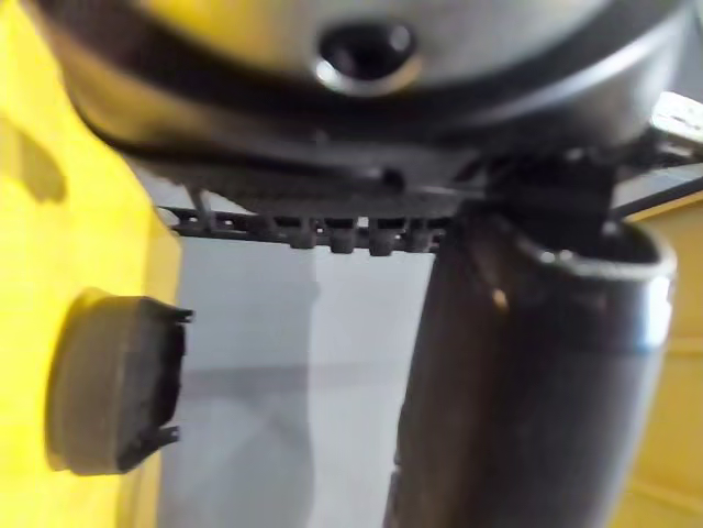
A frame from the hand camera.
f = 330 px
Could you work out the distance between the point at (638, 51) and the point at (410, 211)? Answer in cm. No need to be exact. Around 4 centimetres
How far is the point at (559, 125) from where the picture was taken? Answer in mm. Around 43 millimetres
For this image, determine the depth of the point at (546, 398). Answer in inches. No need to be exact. Around 2 inches
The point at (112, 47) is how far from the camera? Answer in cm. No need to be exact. Around 4 centimetres
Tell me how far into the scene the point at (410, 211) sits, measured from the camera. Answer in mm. Around 66 millimetres
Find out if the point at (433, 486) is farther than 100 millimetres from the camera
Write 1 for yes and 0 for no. 0
